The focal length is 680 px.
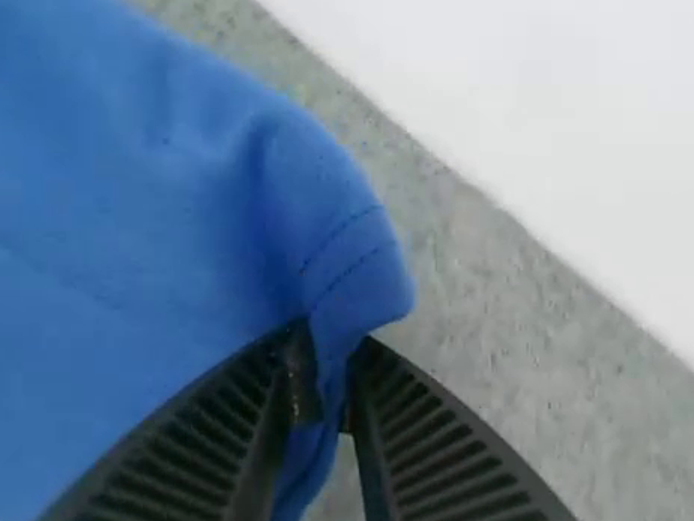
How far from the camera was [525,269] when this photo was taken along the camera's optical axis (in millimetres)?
349

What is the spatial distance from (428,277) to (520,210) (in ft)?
0.241

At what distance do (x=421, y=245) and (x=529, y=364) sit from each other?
79 millimetres

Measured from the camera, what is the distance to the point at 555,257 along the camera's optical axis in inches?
14.27

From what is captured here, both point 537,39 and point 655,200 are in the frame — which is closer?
point 537,39

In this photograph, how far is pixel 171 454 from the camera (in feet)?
0.313

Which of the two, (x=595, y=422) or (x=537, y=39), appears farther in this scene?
(x=595, y=422)

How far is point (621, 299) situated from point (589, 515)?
117 mm

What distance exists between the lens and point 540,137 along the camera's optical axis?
31.8cm

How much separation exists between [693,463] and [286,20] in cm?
31.4

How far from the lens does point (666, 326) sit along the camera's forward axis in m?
0.372

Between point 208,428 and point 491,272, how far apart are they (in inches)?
9.98

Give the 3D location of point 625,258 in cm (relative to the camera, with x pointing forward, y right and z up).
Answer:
(35.1, 14.6, 0.1)

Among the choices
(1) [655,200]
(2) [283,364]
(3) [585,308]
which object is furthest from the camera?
(3) [585,308]

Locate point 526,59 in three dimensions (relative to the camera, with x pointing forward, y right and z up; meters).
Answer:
(0.292, 0.079, 0.089)

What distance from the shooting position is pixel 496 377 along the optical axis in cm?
31.6

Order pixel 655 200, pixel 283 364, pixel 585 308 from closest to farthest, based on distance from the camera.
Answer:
pixel 283 364 < pixel 655 200 < pixel 585 308

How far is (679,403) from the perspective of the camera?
1.228 feet

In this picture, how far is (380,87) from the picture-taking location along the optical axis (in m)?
0.331

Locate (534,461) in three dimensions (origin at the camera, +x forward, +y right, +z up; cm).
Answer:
(31.1, 8.5, -9.2)

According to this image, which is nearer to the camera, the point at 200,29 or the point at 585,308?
the point at 200,29

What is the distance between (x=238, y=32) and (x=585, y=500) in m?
0.270

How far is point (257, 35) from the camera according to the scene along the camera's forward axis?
313mm
